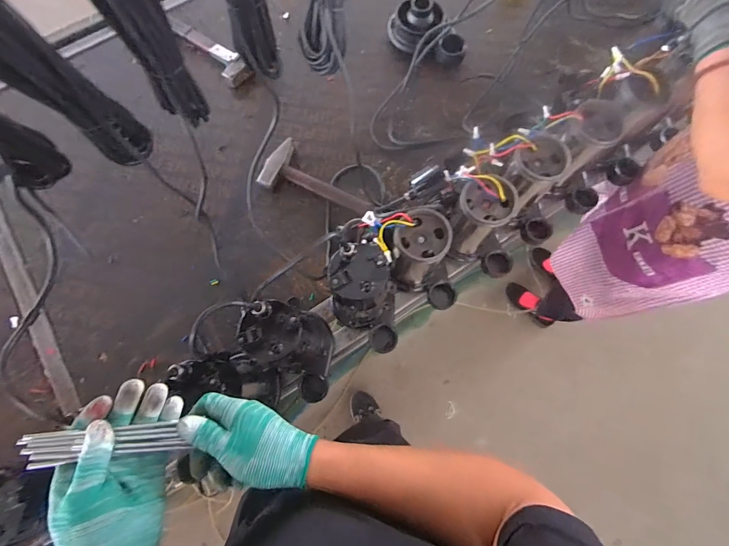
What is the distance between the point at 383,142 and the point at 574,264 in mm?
637

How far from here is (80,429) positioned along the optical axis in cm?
33.8

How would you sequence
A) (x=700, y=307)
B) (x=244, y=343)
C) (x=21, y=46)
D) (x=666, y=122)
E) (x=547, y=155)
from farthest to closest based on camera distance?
1. (x=700, y=307)
2. (x=666, y=122)
3. (x=547, y=155)
4. (x=244, y=343)
5. (x=21, y=46)

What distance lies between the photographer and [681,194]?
2.146 feet

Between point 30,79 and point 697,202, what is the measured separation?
96.1cm

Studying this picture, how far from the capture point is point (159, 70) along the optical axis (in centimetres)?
38.3

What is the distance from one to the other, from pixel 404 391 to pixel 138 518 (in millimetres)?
1231

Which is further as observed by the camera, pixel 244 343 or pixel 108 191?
pixel 108 191

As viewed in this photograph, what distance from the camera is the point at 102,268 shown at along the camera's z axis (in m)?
0.743

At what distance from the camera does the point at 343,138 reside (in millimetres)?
811

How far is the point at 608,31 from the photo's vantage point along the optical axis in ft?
2.789

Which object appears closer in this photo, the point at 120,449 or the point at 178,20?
the point at 120,449

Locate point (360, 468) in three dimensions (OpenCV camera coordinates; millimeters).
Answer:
(-4, 201, 357)

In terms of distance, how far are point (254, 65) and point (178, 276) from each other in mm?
464

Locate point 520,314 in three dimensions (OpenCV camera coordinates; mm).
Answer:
(662, 176, 1476)

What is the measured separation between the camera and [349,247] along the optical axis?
1.565 feet

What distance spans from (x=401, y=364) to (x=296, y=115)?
1044mm

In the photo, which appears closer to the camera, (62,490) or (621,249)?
(62,490)

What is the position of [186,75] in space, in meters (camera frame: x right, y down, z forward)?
(-0.210, -0.233, 0.412)

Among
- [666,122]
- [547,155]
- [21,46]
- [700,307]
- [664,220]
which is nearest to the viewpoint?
[21,46]

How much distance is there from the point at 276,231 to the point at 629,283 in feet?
2.722

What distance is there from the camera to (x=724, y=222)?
0.600 metres

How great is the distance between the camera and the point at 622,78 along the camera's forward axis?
2.082 feet
